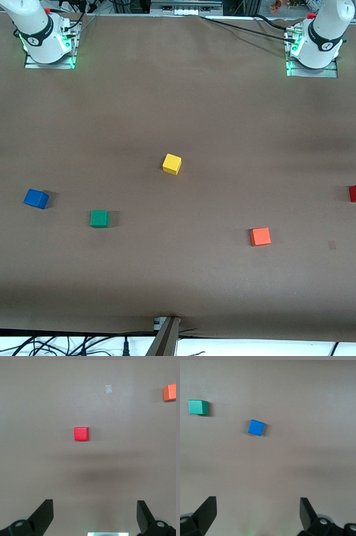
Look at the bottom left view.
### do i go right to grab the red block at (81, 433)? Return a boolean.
False

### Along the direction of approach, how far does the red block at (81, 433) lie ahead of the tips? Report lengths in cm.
37.7

